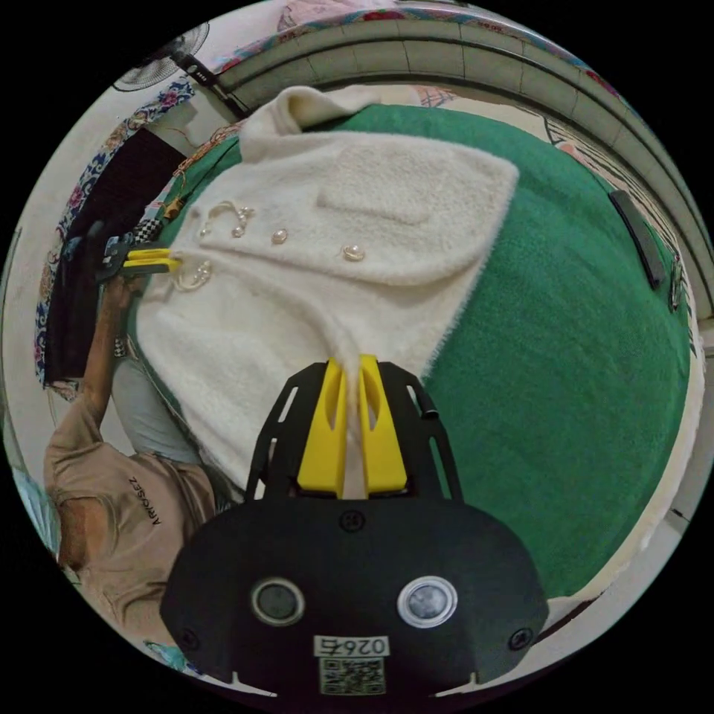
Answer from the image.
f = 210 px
Need depth of the spot at pixel column 409, row 426 from the camera. Answer in inches.
3.0
The spot at pixel column 342, row 220 is how far from the camera, in inches?
8.9
Of the two, the spot at pixel column 466, row 186 and the spot at pixel column 257, row 230, which is closest to the camera?
spot at pixel column 466, row 186
Give the depth of the spot at pixel column 472, row 405 relative to the camera. Answer in inches.
7.6
Tell me the distance from the camera to the spot at pixel column 360, row 303. Answer in inches.
8.7
Find the depth of the spot at pixel column 475, row 452. Answer in inches.
7.5
Please give distance of the spot at pixel column 475, row 452 from the spot at pixel column 360, row 303. Answer in inches.
8.0
